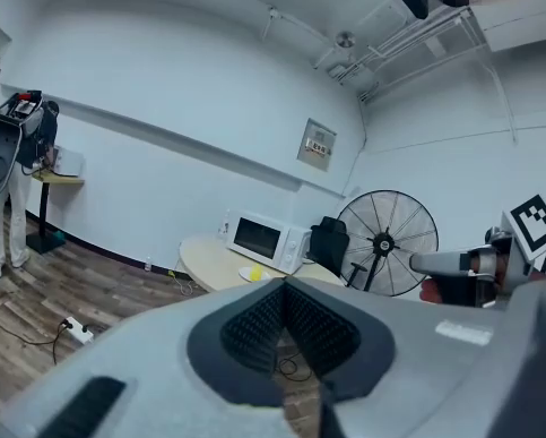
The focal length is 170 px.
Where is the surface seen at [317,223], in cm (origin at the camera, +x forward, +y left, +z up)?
(211.3, -55.4, -6.3)

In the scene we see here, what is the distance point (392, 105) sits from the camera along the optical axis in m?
1.626

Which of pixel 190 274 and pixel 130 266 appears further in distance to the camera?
pixel 130 266

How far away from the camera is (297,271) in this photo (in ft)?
3.447

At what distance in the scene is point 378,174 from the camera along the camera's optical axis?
5.815 feet

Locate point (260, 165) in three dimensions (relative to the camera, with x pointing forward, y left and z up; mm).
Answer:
(1871, 144, 604)

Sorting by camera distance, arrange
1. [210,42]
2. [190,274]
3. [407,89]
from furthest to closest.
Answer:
[407,89]
[210,42]
[190,274]

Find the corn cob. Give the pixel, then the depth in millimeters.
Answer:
(256, 273), 749 millimeters

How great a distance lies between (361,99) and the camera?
77.56 inches

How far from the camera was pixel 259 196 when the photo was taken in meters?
1.930

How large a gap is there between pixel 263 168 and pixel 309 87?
1.192 m

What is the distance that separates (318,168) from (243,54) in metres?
1.625

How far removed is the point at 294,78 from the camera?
1644 mm

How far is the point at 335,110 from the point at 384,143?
777mm

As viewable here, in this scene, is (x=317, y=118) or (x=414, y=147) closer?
(x=414, y=147)

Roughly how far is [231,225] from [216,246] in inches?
6.27

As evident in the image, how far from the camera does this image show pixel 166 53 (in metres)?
1.143

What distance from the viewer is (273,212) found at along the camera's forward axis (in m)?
2.014
